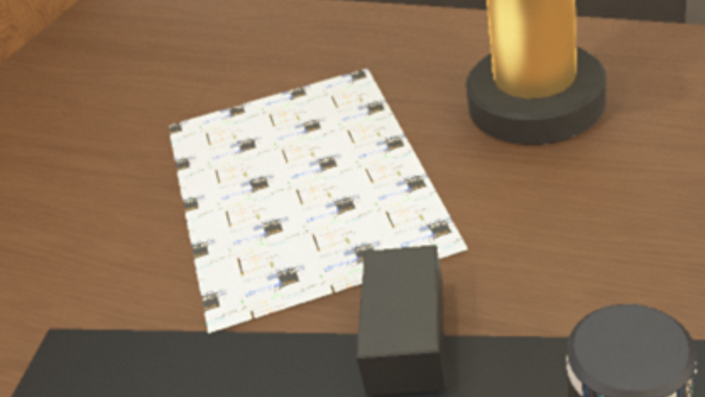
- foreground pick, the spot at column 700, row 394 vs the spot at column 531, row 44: The spot at column 700, row 394.
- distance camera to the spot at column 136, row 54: 106.0 centimetres.
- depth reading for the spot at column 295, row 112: 91.1 centimetres.
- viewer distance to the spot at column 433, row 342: 60.0 centimetres.
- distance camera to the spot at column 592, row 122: 80.8 centimetres.
